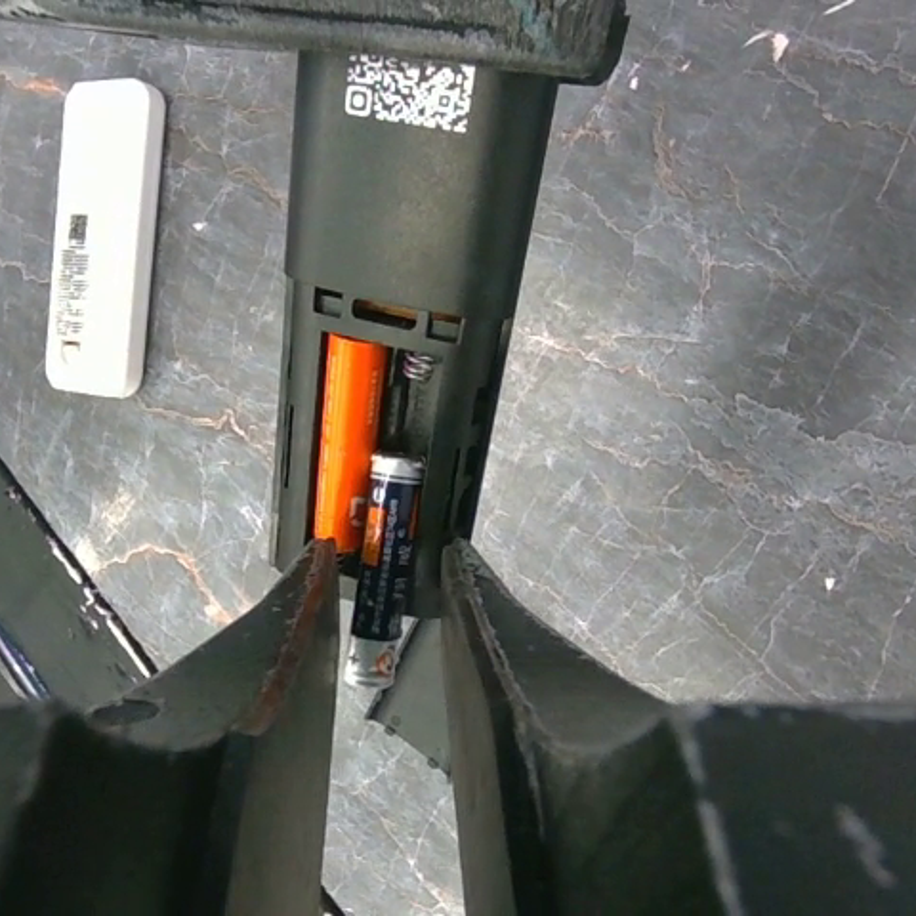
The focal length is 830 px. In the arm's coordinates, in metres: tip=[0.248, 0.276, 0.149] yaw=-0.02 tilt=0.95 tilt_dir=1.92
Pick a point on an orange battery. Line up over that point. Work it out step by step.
Orange battery: at (353, 361)
Going straight down, the gripper lands at: (389, 553)
Error right in the picture ≈ 0.000 m
Error up in the picture ≈ 0.034 m
Picture right, in the arm's axes = (cos(yaw), sin(yaw)) = (cos(-0.02), sin(-0.02)) = (1.000, -0.020)
Picture up, in the arm's axes = (-sin(yaw), cos(yaw)) = (0.020, 1.000)
Move = error right · picture right + error up · picture up = 0.000 · (1.000, -0.020) + 0.034 · (0.020, 1.000) = (0.001, 0.034) m
Target = tip + move = (0.248, 0.276) + (0.001, 0.034) = (0.249, 0.310) m
Distance to move = √(0.001² + 0.034²) = 0.034 m
Already lined up (within 0.02 m)? 0.034 ≥ 0.02, so no
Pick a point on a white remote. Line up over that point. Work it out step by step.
White remote: at (113, 128)
Going straight down, the gripper lands at: (389, 553)
Error right in the picture ≈ -0.190 m
Error up in the picture ≈ 0.147 m
Picture right, in the arm's axes = (cos(yaw), sin(yaw)) = (cos(-0.02), sin(-0.02)) = (1.000, -0.020)
Picture up, in the arm's axes = (-sin(yaw), cos(yaw)) = (0.020, 1.000)
Move = error right · picture right + error up · picture up = -0.190 · (1.000, -0.020) + 0.147 · (0.020, 1.000) = (-0.187, 0.151) m
Target = tip + move = (0.248, 0.276) + (-0.187, 0.151) = (0.061, 0.427) m
Distance to move = √((-0.187)² + 0.151²) = 0.240 m
Already lined up (within 0.02 m)? 0.240 ≥ 0.02, so no
